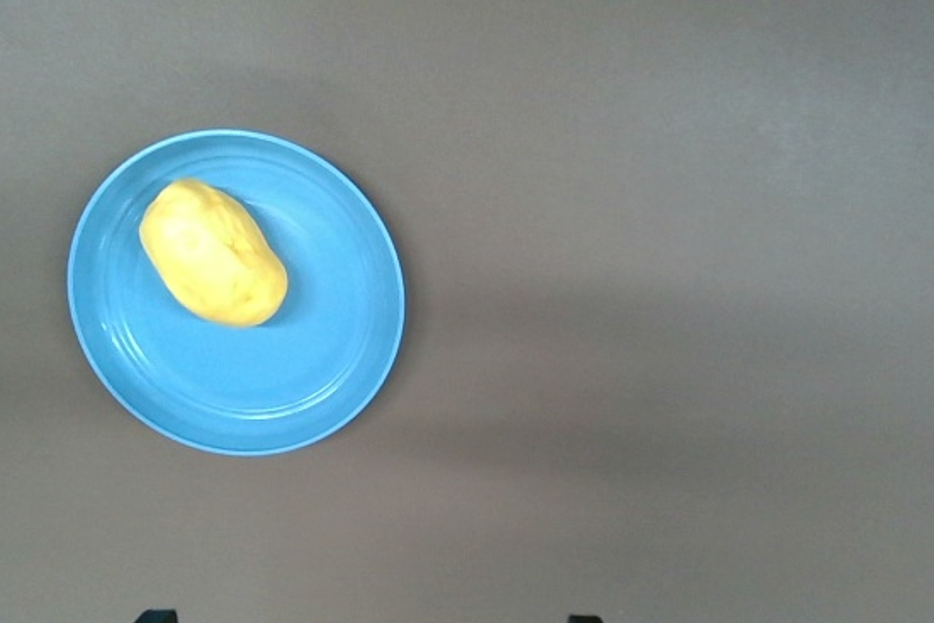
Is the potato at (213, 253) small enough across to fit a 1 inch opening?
no
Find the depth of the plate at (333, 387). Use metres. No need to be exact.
0.43 metres
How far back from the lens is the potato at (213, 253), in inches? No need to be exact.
14 inches
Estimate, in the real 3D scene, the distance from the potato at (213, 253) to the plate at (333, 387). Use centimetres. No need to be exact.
12 centimetres
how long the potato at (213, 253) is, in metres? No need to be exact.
0.09 metres
